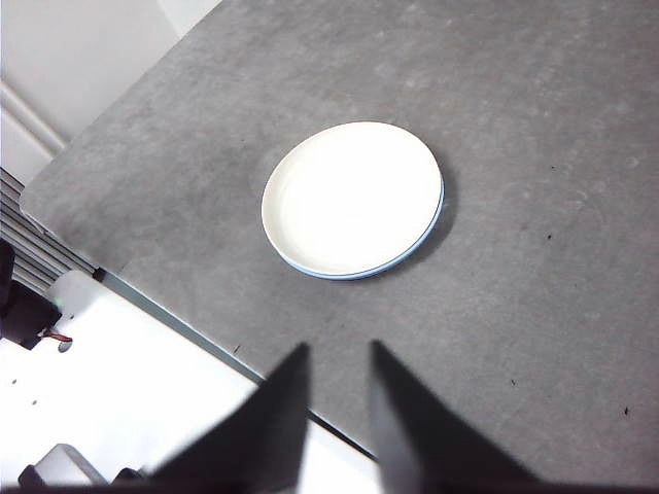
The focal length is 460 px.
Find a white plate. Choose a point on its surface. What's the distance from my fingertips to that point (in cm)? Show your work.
Where the fingertips would meet: at (341, 356), depth ≈ 12.3 cm
White plate: at (351, 203), depth ≈ 52.8 cm
Forward = object depth - fingertip depth = 52.8 - 12.3 = 40.5 cm
Right of the fingertips ≈ 1.5 cm
Down from the fingertips ≈ -7.8 cm
Distance = sqrt(forward^2 + right^2 + down^2) = sqrt(40.5^2 + 1.5^2 + (-7.8)^2) = 41.3 cm
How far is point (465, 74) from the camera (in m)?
0.604
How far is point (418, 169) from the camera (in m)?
0.507
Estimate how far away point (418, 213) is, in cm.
49.0
